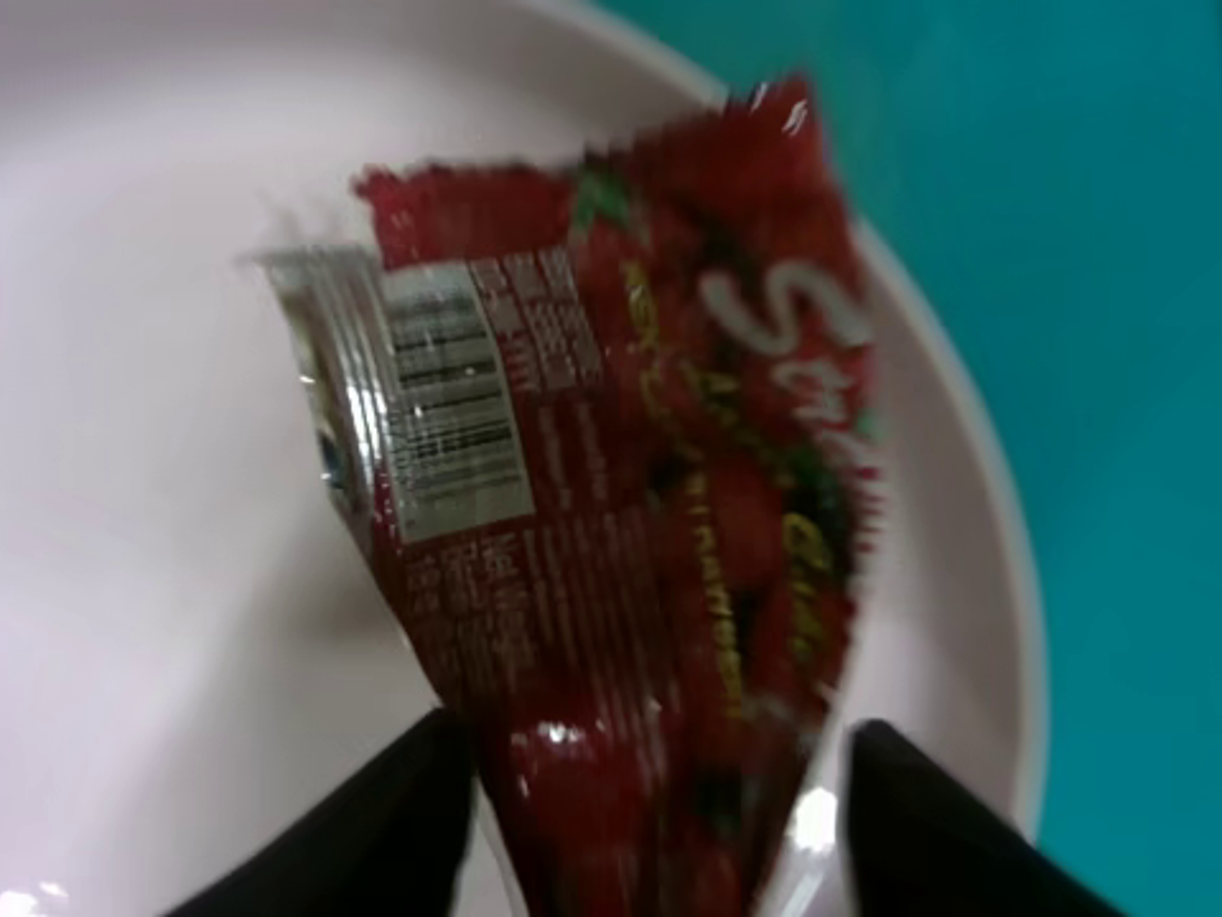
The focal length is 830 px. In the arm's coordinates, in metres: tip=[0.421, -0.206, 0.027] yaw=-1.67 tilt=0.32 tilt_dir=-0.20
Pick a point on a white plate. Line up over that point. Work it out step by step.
White plate: pixel (131, 671)
Going straight down, the gripper lands at: (652, 741)
Gap right in the picture ≈ -0.075 m
Gap up in the picture ≈ -0.001 m
Picture right, in the arm's axes = (cos(yaw), sin(yaw)) = (cos(-1.67), sin(-1.67)) = (-0.099, -0.995)
Picture up, in the arm's axes = (-sin(yaw), cos(yaw)) = (0.995, -0.099)
Move = gap right × picture right + gap up × picture up = -0.075 × (-0.099, -0.995) + (-0.001) × (0.995, -0.099) = (0.006, 0.075) m
Target = tip + move = (0.421, -0.206) + (0.006, 0.075) = (0.427, -0.131) m
Distance to move = √(0.006² + 0.075²) = 0.075 m
Lined up before moving (within 0.02 m)? 0.075 ≥ 0.02, so no
